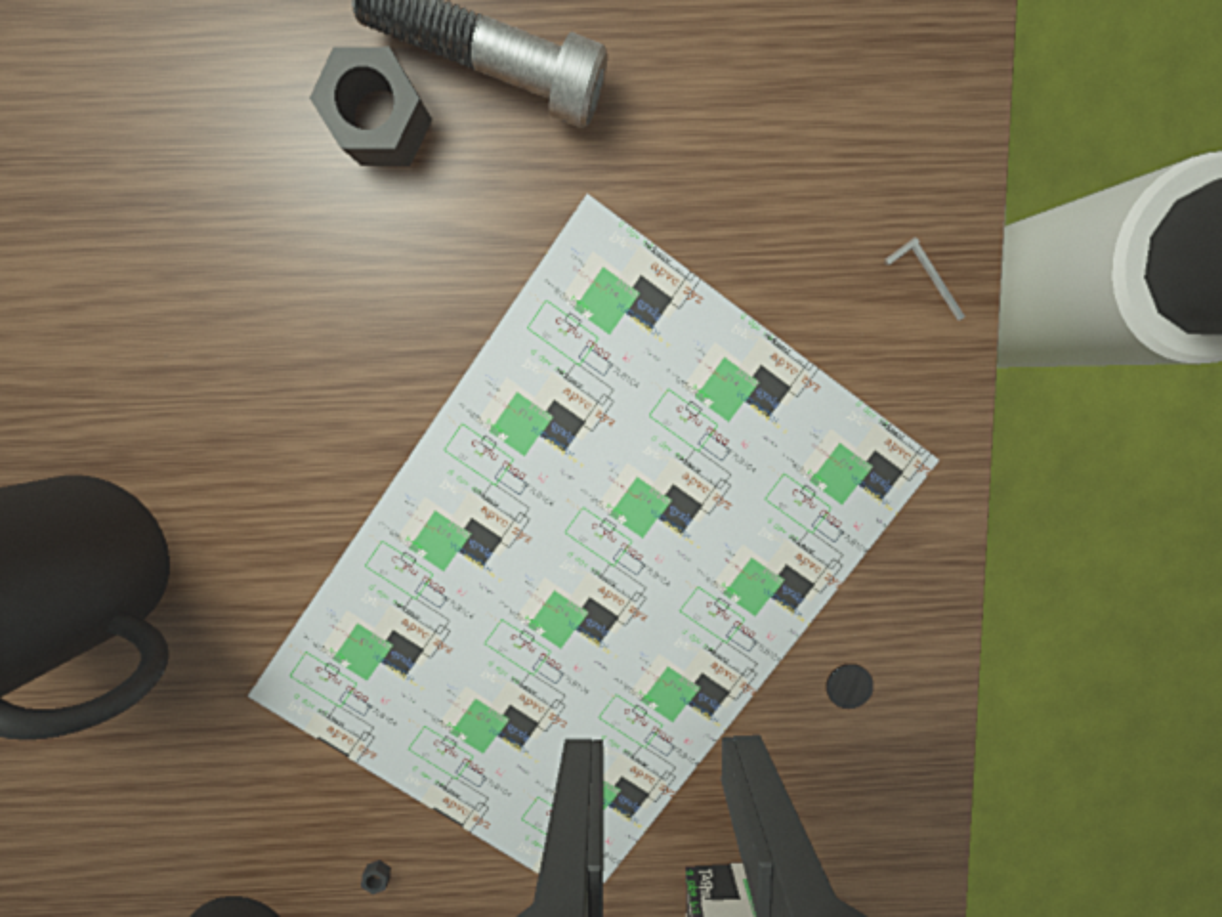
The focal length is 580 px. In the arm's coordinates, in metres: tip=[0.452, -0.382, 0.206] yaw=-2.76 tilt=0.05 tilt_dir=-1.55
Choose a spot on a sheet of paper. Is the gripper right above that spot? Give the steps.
Sheet of paper: at (592, 549)
Spot straight below the gripper: (627, 544)
Gap right in the picture: about -0.017 m
Gap up in the picture: about -0.002 m
Picture right, in the arm's axes = (cos(yaw), sin(yaw)) = (cos(-2.76), sin(-2.76)) = (-0.928, -0.372)
Picture up, in the arm's axes = (-sin(yaw), cos(yaw)) = (0.372, -0.928)
Move = gap right * picture right + gap up * picture up = -0.017 * (-0.928, -0.372) + (-0.002) * (0.372, -0.928) = (0.015, 0.008) m
Target = tip + move = (0.452, -0.382) + (0.015, 0.008) = (0.467, -0.374) m
Length of the move = sqrt(0.015^2 + 0.008^2) = 0.017 m
Lined up (within 0.02 m)? 0.017 < 0.02, so yes
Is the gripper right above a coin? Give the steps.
Coin: at (850, 686)
Spot straight below the gripper: (627, 544)
Gap right in the picture: about 0.114 m
Gap up in the picture: about -0.077 m
Picture right, in the arm's axes = (cos(yaw), sin(yaw)) = (cos(-2.76), sin(-2.76)) = (-0.928, -0.372)
Picture up, in the arm's axes = (-sin(yaw), cos(yaw)) = (0.372, -0.928)
Move = gap right * picture right + gap up * picture up = 0.114 * (-0.928, -0.372) + (-0.077) * (0.372, -0.928) = (-0.134, 0.029) m
Target = tip + move = (0.452, -0.382) + (-0.134, 0.029) = (0.318, -0.353) m
Length of the move = sqrt((-0.134)^2 + 0.029^2) = 0.137 m
Lined up (within 0.02 m)? 0.137 >= 0.02, so no
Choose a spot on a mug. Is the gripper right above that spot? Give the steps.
Mug: at (77, 595)
Spot straight below the gripper: (627, 544)
Gap right in the picture: about -0.223 m
Gap up in the picture: about 0.000 m
Picture right, in the arm's axes = (cos(yaw), sin(yaw)) = (cos(-2.76), sin(-2.76)) = (-0.928, -0.372)
Picture up, in the arm's axes = (-sin(yaw), cos(yaw)) = (0.372, -0.928)
Move = gap right * picture right + gap up * picture up = -0.223 * (-0.928, -0.372) + 0.000 * (0.372, -0.928) = (0.207, 0.083) m
Target = tip + move = (0.452, -0.382) + (0.207, 0.083) = (0.659, -0.299) m
Length of the move = sqrt(0.207^2 + 0.083^2) = 0.223 m
Lined up (within 0.02 m)? 0.223 >= 0.02, so no
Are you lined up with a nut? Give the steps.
Nut: at (371, 881)
Spot straight below the gripper: (627, 544)
Gap right in the picture: about -0.137 m
Gap up in the picture: about -0.179 m
Picture right, in the arm's axes = (cos(yaw), sin(yaw)) = (cos(-2.76), sin(-2.76)) = (-0.928, -0.372)
Picture up, in the arm's axes = (-sin(yaw), cos(yaw)) = (0.372, -0.928)
Move = gap right * picture right + gap up * picture up = -0.137 * (-0.928, -0.372) + (-0.179) * (0.372, -0.928) = (0.061, 0.217) m
Target = tip + move = (0.452, -0.382) + (0.061, 0.217) = (0.513, -0.165) m
Length of the move = sqrt(0.061^2 + 0.217^2) = 0.225 m
Lined up (within 0.02 m)? 0.225 >= 0.02, so no
